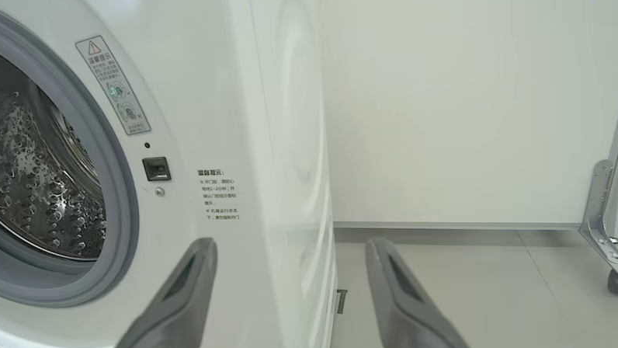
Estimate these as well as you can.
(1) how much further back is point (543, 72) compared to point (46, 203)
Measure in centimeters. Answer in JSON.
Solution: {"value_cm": 34}
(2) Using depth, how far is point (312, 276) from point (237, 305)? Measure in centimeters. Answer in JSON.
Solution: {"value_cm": 20}
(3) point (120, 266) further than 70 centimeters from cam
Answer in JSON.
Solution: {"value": false}
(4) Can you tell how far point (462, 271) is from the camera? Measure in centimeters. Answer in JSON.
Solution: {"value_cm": 93}
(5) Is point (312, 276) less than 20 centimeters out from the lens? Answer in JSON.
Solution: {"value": false}
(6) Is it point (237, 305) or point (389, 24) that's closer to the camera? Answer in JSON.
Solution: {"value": "point (237, 305)"}
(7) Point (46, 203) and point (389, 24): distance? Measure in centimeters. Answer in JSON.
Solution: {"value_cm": 71}
